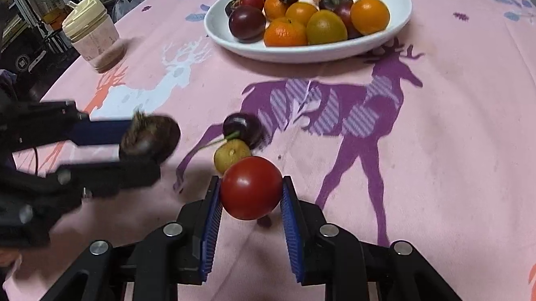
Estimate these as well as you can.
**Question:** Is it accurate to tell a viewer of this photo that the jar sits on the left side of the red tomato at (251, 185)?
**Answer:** yes

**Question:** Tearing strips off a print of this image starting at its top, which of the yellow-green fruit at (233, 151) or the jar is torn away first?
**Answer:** the jar

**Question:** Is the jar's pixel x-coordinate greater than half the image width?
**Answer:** no

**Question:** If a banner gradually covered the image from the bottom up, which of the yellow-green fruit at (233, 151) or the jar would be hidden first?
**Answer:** the yellow-green fruit

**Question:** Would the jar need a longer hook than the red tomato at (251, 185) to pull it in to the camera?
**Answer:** yes

